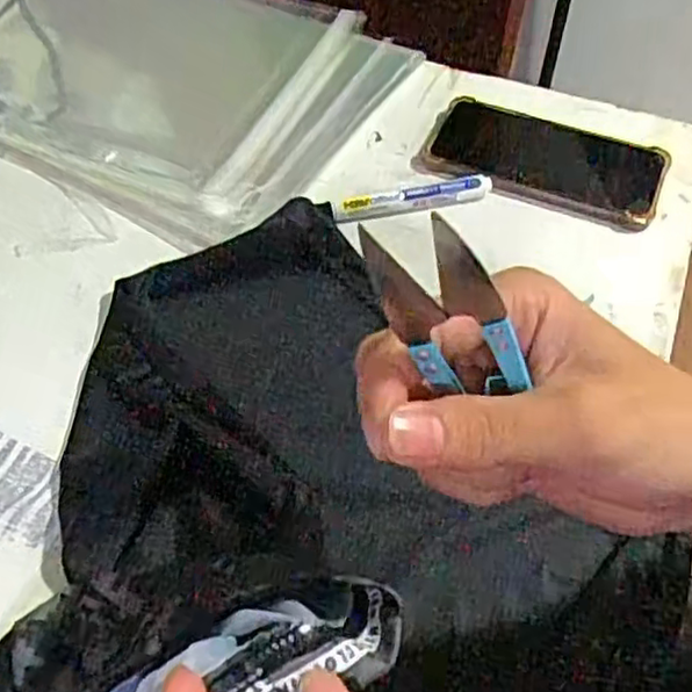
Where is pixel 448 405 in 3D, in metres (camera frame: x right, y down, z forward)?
(0.026, 0.015, 0.198)

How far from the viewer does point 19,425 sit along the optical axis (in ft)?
1.422

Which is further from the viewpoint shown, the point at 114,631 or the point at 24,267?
the point at 24,267

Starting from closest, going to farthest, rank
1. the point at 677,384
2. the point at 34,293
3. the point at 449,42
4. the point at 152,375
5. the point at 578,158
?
the point at 677,384 < the point at 152,375 < the point at 34,293 < the point at 578,158 < the point at 449,42

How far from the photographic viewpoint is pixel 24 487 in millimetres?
412

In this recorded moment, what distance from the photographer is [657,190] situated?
534 mm

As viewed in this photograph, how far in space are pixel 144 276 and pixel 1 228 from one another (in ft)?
0.408

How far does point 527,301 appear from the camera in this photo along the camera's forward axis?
0.226 metres

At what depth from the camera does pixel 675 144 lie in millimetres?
564

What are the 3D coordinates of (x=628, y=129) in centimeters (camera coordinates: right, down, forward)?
(21.0, -16.1, 56.7)

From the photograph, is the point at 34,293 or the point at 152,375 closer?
the point at 152,375

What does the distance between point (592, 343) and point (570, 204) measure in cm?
33.1

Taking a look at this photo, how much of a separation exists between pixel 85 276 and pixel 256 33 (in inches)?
21.46

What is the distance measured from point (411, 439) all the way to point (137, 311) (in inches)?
12.53

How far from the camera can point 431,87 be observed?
0.603 metres

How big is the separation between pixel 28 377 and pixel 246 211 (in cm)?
18.1

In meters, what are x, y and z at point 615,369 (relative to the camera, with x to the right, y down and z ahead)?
(0.076, 0.007, 0.216)

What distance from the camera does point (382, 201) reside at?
0.519m

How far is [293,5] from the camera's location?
69.9 centimetres

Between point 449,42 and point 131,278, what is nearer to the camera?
point 131,278

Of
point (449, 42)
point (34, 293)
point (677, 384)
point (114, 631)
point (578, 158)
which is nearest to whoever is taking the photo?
point (677, 384)

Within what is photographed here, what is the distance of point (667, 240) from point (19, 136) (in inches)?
18.57

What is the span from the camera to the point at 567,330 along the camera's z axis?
0.224 m
